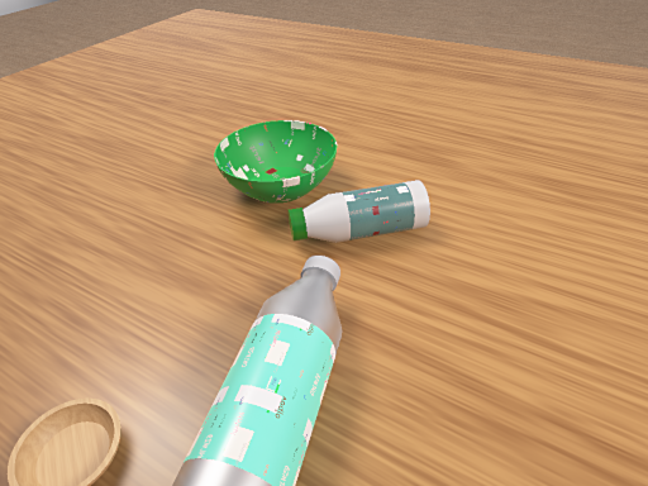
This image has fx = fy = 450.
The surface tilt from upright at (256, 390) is 90°.
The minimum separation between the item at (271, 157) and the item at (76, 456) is 22.9 cm.
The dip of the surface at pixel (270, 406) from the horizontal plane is 21°.
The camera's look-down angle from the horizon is 41°.
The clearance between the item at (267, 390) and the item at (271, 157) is 10.7 cm.
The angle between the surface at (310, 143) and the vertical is 30°.
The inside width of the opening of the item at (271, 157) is 12.9 cm.
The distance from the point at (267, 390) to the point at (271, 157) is 34.7 cm.
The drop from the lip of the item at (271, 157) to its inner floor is 4.6 cm.
